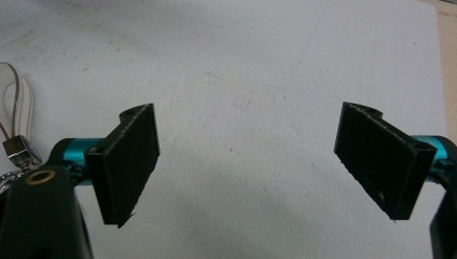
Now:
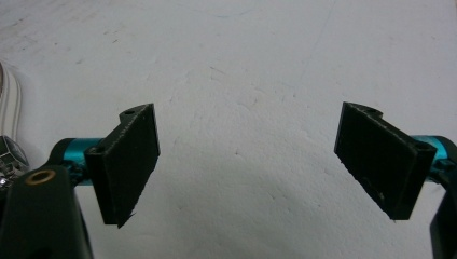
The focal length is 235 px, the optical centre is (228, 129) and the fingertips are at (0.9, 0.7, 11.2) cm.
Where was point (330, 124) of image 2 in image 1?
[317, 123]
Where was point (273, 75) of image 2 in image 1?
[264, 79]
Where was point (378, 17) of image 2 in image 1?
[364, 25]
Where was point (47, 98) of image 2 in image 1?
[57, 102]
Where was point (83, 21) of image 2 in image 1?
[89, 31]
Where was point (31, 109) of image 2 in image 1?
[43, 112]
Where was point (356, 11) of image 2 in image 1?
[343, 19]
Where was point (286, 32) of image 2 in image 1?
[277, 40]
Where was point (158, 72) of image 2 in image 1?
[159, 78]
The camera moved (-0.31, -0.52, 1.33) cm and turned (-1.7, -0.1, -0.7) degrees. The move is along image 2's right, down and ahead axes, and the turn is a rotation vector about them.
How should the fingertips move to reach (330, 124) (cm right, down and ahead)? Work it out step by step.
In image 1: (317, 123)
Lens distortion: small
Corrected for the turn = (317, 123) rotated by (1.7, 0.1, 0.7) degrees = (318, 117)
Parallax in x = 318 - 330 = -12 px
Pixels from centre = 318 - 228 = 90 px
Depth = (focal length * move right - pixels from centre * move ahead) / parallax = (235 * (-0.31) - 90 * 1.33) / (-12) = (-72.85 - 119.7) / (-12) = -192.55 / (-12) = 16.0 cm
Right of the camera = (x - centre x) * depth / focal length = (330 - 228) * 16.0 / 235 = 6.9 cm
Down from the camera = (y - centre y) * depth / focal length = (124 - 129) * 16.0 / 235 = -0.3 cm
Offset = (right, down, depth) - fingertips = (6.9, -0.3, 16.0) - (0.9, 0.7, 11.2) = (6.0, -1.0, 4.8) cm
Between the fingers? no
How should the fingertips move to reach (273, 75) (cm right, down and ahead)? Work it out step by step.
In image 1: (264, 79)
Lens distortion: small
Corrected for the turn = (264, 79) rotated by (1.7, 0.1, 0.7) degrees = (265, 72)
Parallax in x = 265 - 273 = -8 px, too small to triangulate
Estimated depth ≈ 17.9 cm
Right of the camera = (x - centre x) * depth / focal length = (273 - 228) * 17.9 / 235 = 3.4 cm
Down from the camera = (y - centre y) * depth / focal length = (75 - 129) * 17.9 / 235 = -4.1 cm
Offset = (right, down, depth) - fingertips = (3.4, -4.1, 17.9) - (0.9, 0.7, 11.2) = (2.5, -4.8, 6.7) cm
Between the fingers? no
